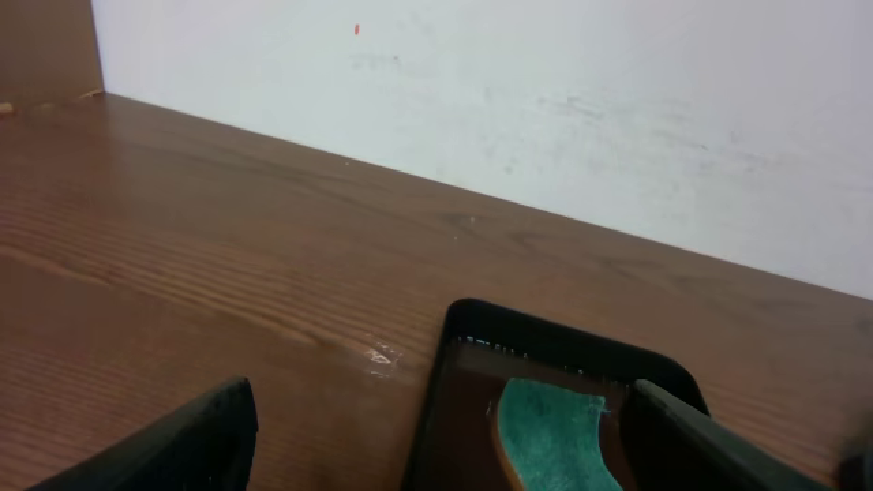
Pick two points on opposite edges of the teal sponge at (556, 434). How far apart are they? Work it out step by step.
Actual size ≈ 6.4 cm
Edges: (498, 434), (598, 434)
Apparent size = 598 − 498 = 100 px
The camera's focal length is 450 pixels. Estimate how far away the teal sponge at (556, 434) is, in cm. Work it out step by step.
Distance from the camera = focal length × actual size / apparent size = 450 × 6.4 / 100 = 28.8 cm
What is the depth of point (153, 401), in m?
0.257
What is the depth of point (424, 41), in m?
0.533
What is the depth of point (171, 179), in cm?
46.9
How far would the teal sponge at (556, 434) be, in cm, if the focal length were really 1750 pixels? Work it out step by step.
Distance from the camera = focal length × actual size / apparent size = 1750 × 6.4 / 100 = 112.0 cm
